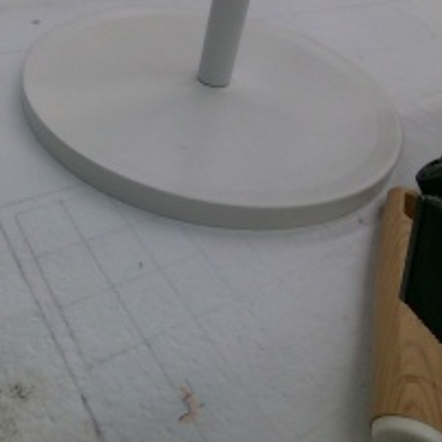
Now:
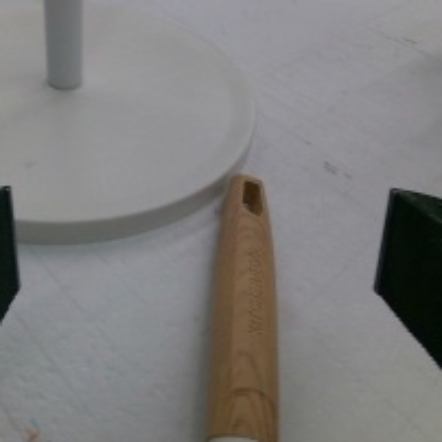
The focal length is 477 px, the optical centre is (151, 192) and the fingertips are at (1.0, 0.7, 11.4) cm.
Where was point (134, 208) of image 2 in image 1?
[285, 203]
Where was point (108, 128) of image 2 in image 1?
[256, 126]
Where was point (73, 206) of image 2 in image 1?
[226, 191]
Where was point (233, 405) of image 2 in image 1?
[403, 389]
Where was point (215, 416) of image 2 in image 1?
[382, 398]
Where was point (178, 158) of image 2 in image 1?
[326, 164]
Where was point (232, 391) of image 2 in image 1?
[401, 376]
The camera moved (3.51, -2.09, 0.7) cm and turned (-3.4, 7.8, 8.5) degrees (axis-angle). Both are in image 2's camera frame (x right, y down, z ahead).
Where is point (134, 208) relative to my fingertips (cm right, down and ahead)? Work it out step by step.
Same point in image 1: (285, 203)
Lens distortion: small
Without the rotation = (285, 203) rotated by (3.4, -7.8, -8.5) degrees = (216, 160)
Parallax in x = 216 - 134 = 82 px
Pixels from centre = 216 - 151 = 65 px
Depth = (focal length * move right - pixels from centre * move ahead) / parallax = (477 * 3.51 - 65 * 0.7) / 82 = (1674.27 - 45.5) / 82 = 1628.77 / 82 = 19.9 cm
Right of the camera = (x - centre x) * depth / focal length = (134 - 151) * 19.9 / 477 = -0.7 cm
Down from the camera = (y - centre y) * depth / focal length = (208 - 192) * 19.9 / 477 = 0.7 cm
From the fingertips = (right, down, depth) - fingertips = (-0.7, 0.7, 19.9) - (1.0, 0.7, 11.4) = (-1.7, 0.0, 8.5) cm
Is that point where the fingertips would close? no
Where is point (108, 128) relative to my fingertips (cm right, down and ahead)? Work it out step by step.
Same point in image 1: (256, 126)
Lens distortion: small
Without the rotation = (256, 126) rotated by (3.4, -7.8, -8.5) degrees = (178, 89)
Parallax in x = 178 - 108 = 70 px
Pixels from centre = 178 - 151 = 27 px
Depth = (focal length * move right - pixels from centre * move ahead) / parallax = (477 * 3.51 - 27 * 0.7) / 70 = (1674.27 - 18.9) / 70 = 1655.37 / 70 = 23.6 cm
Right of the camera = (x - centre x) * depth / focal length = (108 - 151) * 23.6 / 477 = -2.1 cm
Down from the camera = (y - centre y) * depth / focal length = (128 - 192) * 23.6 / 477 = -3.2 cm
From the fingertips = (right, down, depth) - fingertips = (-2.1, -3.2, 23.6) - (1.0, 0.7, 11.4) = (-3.1, -3.9, 12.2) cm
Is that point where the fingertips would close? no
